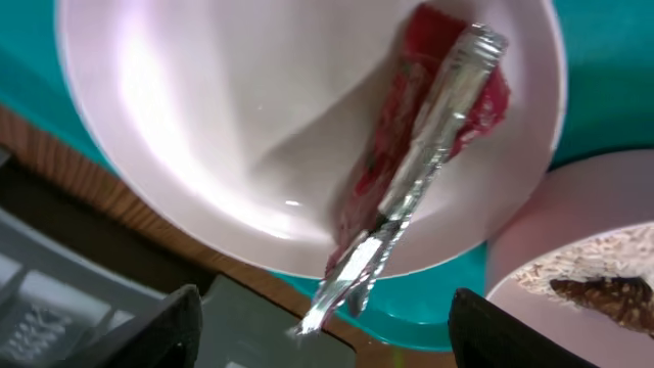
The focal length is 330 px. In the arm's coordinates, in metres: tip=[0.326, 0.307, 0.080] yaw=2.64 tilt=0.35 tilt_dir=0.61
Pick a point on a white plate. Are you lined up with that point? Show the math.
White plate: pixel (228, 90)
Going straight down, the gripper lands at: (353, 142)
Gap right in the image ≈ -0.055 m
Gap up in the image ≈ 0.022 m
Image right, in the arm's axes = (cos(yaw), sin(yaw)) = (cos(2.64), sin(2.64)) = (-0.877, 0.481)
Image up, in the arm's axes = (-sin(yaw), cos(yaw)) = (-0.481, -0.877)
Move = gap right × image right + gap up × image up = -0.055 × (-0.877, 0.481) + 0.022 × (-0.481, -0.877) = (0.038, -0.046) m
Goal = tip + move = (0.326, 0.307) + (0.038, -0.046) = (0.364, 0.261) m
Length of the move = √(0.038² + (-0.046)²) = 0.060 m
Lined up (within 0.02 m)? 0.060 ≥ 0.02, so no
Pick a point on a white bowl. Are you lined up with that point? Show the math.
White bowl: pixel (591, 199)
Going straight down, the gripper lands at: (353, 142)
Gap right in the image ≈ 0.088 m
Gap up in the image ≈ 0.006 m, ignoring height (the point only appears below the landing spot because of the viewpoint)
Image right, in the arm's axes = (cos(yaw), sin(yaw)) = (cos(2.64), sin(2.64)) = (-0.877, 0.481)
Image up, in the arm's axes = (-sin(yaw), cos(yaw)) = (-0.481, -0.877)
Move = gap right × image right + gap up × image up = 0.088 × (-0.877, 0.481) + 0.006 × (-0.481, -0.877) = (-0.080, 0.037) m
Goal = tip + move = (0.326, 0.307) + (-0.080, 0.037) = (0.246, 0.344) m
Length of the move = √((-0.080)² + 0.037²) = 0.088 m
Lined up (within 0.02 m)? 0.088 ≥ 0.02, so no
